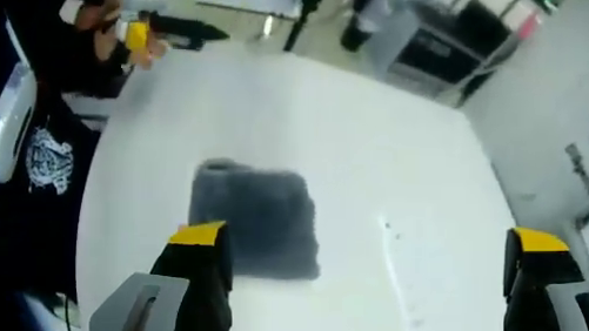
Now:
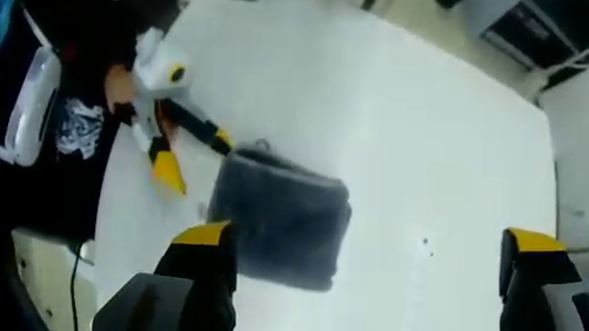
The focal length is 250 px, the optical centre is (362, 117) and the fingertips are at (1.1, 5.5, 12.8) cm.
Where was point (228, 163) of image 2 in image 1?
[200, 177]
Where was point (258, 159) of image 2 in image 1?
[227, 169]
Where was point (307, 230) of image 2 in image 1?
[286, 227]
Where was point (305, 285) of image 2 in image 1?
[293, 278]
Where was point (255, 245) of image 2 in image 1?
[240, 247]
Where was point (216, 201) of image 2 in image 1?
[195, 211]
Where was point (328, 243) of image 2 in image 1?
[307, 237]
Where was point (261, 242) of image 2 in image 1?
[245, 243]
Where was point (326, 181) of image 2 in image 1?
[292, 178]
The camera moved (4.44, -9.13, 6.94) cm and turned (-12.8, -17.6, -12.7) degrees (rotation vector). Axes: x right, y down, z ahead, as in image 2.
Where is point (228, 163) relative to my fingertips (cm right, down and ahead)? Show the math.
Match in image 1: (200, 177)
Lens distortion: significant, but it mostly cancels in the depth
With the camera's turn undone = (200, 177) rotated by (12.8, 17.6, 12.7) degrees = (293, 92)
Shift in y = 92 - 163 = -71 px
Pixels from centre = 92 - 117 = -25 px
Depth = (focal length * move down - pixels from centre * move ahead) / shift = (250 * (-9.13) - (-25) * 6.94) / (-71) = (-2282.5 - (-173.5)) / (-71) = -2109 / (-71) = 29.7 cm
Right of the camera: about -18.0 cm
Down from the camera: about 6.3 cm
Offset = (right, down, depth) - fingertips = (-18.0, 6.3, 29.7) - (1.1, 5.5, 12.8) = (-19.1, 0.8, 16.9) cm
Would the fingertips close on that exact spot? no
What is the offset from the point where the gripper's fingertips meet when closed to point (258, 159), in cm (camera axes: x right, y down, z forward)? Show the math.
Match in image 1: (227, 169)
Lens distortion: significant, but it mostly cancels in the depth
With the camera's turn undone = (227, 169) rotated by (12.8, 17.6, 12.7) degrees = (314, 91)
Shift in y = 91 - 159 = -68 px
Pixels from centre = 91 - 117 = -26 px
Depth = (focal length * move down - pixels from centre * move ahead) / shift = (250 * (-9.13) - (-26) * 6.94) / (-68) = (-2282.5 - (-180.44)) / (-68) = -2102.06 / (-68) = 30.9 cm
Right of the camera: about -13.9 cm
Down from the camera: about 5.6 cm
Offset = (right, down, depth) - fingertips = (-13.9, 5.6, 30.9) - (1.1, 5.5, 12.8) = (-15.0, 0.1, 18.1) cm
Would the fingertips close on that exact spot? no
